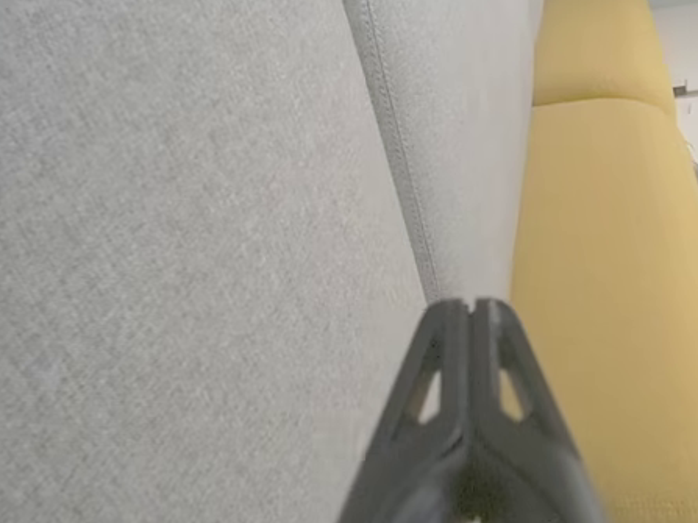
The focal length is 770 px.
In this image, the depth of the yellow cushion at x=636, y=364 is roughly 924 millimeters.
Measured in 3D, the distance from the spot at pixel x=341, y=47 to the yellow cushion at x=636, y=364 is 682 millimeters.
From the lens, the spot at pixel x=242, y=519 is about 251 millimeters away.
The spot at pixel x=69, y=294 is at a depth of 193 millimeters.
